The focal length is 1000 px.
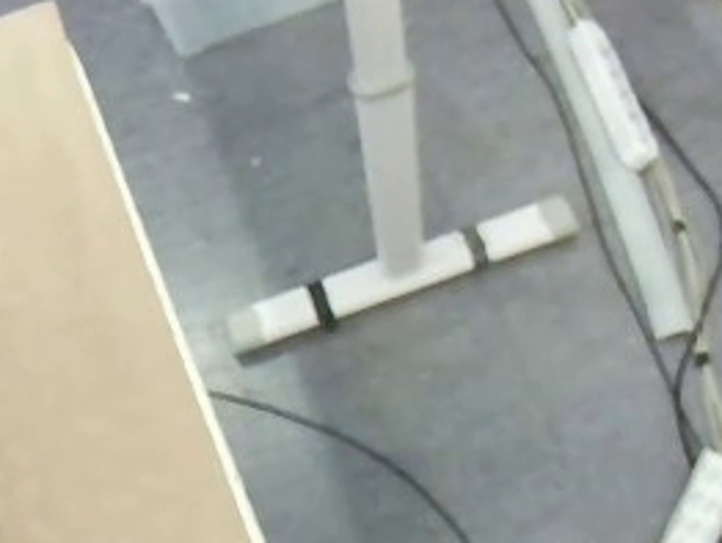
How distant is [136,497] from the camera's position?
36.5cm

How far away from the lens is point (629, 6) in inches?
62.90

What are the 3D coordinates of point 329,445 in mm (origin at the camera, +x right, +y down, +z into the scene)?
(-41, 227, 1308)

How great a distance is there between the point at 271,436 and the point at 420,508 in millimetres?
221

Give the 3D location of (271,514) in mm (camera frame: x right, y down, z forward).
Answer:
(-115, 313, 1272)

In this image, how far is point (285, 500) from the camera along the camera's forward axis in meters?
1.279

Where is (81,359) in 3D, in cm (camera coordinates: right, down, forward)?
(-11.2, 3.4, 39.3)

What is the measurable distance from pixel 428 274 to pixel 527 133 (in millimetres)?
295

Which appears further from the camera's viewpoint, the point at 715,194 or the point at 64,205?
the point at 715,194

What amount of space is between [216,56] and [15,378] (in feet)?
4.278

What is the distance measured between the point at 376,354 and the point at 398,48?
0.526 meters

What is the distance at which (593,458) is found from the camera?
127.0 cm

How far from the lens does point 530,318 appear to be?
1.367 meters

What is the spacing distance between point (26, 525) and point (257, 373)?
3.284 ft

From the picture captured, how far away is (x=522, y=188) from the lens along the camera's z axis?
1463 millimetres

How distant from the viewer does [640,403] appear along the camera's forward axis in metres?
1.298

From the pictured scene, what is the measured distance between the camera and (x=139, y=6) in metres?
1.701

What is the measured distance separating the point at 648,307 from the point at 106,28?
1009 millimetres

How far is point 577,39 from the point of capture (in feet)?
5.026

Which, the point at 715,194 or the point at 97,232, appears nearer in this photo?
the point at 97,232
